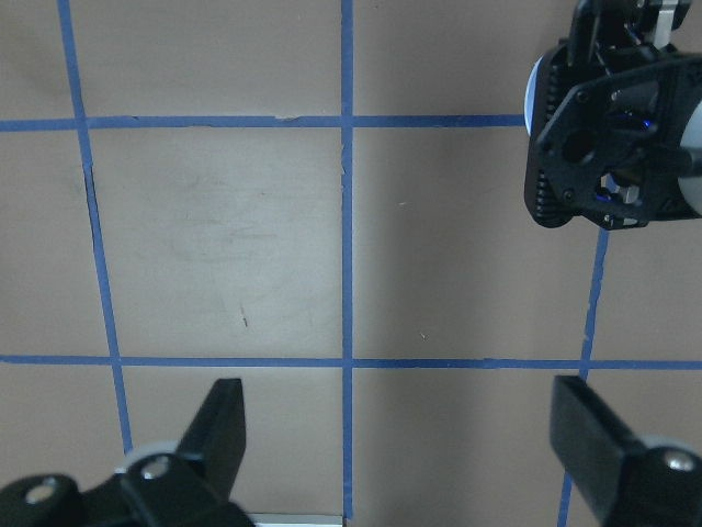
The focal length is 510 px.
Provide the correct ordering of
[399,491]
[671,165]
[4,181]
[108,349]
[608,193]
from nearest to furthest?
[671,165], [608,193], [4,181], [108,349], [399,491]

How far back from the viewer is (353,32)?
437 millimetres

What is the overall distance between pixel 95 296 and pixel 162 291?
0.069 meters

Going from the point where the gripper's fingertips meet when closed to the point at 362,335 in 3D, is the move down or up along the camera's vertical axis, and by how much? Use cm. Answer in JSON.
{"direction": "down", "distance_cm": 3.5}

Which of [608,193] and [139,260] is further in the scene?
[139,260]

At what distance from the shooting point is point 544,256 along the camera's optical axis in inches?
19.30

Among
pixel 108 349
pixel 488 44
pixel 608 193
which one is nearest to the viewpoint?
pixel 608 193

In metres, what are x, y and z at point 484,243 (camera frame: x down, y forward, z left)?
(-0.018, 0.488, -0.118)

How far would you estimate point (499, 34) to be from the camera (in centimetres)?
43.5

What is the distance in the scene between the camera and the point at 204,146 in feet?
1.535

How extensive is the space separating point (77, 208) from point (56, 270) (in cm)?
7.0

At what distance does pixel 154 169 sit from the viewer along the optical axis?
1.558ft

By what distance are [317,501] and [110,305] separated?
1.020 ft

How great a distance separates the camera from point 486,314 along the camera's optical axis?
20.04 inches

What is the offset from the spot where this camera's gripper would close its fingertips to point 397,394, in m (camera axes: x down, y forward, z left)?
(0.100, 0.378, -0.028)

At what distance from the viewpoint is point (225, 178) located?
476 mm

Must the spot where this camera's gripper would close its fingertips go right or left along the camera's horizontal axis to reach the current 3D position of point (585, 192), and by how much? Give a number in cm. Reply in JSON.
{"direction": "right", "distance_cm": 10.0}

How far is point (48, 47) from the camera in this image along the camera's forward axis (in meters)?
0.446

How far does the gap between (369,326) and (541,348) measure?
0.576 feet

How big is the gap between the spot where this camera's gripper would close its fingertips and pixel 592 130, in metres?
0.166

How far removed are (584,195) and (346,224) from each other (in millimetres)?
263

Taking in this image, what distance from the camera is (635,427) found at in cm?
54.2

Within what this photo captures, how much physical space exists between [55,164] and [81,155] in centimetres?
2.7

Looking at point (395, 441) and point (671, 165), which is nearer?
point (671, 165)

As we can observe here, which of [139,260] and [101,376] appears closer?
[139,260]

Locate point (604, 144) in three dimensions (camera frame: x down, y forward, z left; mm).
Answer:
(-56, 246, -117)

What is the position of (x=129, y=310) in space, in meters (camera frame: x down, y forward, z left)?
(0.048, 0.517, 0.232)
